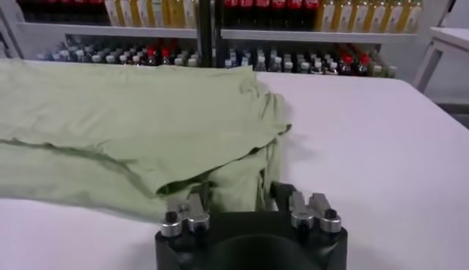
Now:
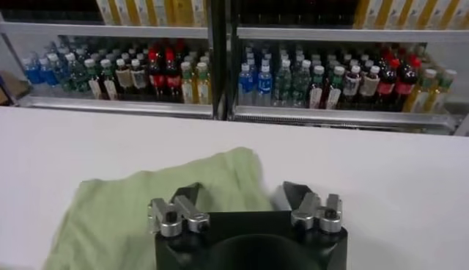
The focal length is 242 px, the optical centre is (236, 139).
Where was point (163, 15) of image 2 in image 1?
[160, 18]
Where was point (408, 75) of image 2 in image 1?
[360, 69]
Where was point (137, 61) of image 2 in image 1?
[137, 57]
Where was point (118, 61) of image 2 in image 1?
[121, 57]
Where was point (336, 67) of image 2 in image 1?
[302, 63]
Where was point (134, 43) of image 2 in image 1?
[134, 44]
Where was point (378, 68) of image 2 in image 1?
[336, 64]
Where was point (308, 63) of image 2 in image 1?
[280, 59]
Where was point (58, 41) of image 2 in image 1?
[67, 42]
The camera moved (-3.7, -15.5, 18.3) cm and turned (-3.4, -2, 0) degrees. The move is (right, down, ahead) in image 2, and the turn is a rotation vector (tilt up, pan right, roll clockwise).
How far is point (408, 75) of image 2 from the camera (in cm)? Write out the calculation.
Match in image 1: (360, 69)
Lens distortion: small
Corrected for the turn = (360, 69) rotated by (3.4, 2, 0) degrees = (373, 52)
Shift in x = 373 − 408 = -35 px
Pixels from centre = 373 − 236 = 137 px
Depth = (focal length × move right − pixels from centre × move ahead) ÷ shift = (242 × (-3.7) − 137 × 18.3) ÷ (-35) = (-895.4 − 2507.1) ÷ (-35) = -3402.5 ÷ (-35) = 97.2 cm
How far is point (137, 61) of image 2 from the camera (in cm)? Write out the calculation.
Match in image 1: (137, 57)
Lens distortion: small
Corrected for the turn = (137, 57) rotated by (3.4, 2, 0) degrees = (145, 42)
Shift in y = 42 − 61 = -19 px
Pixels from centre = 42 − 139 = -97 px
Depth = (focal length × move down − pixels from centre × move ahead) ÷ shift = (242 × (-15.5) − (-97) × 18.3) ÷ (-19) = (-3751 − (-1775.1)) ÷ (-19) = -1975.9 ÷ (-19) = 104.0 cm
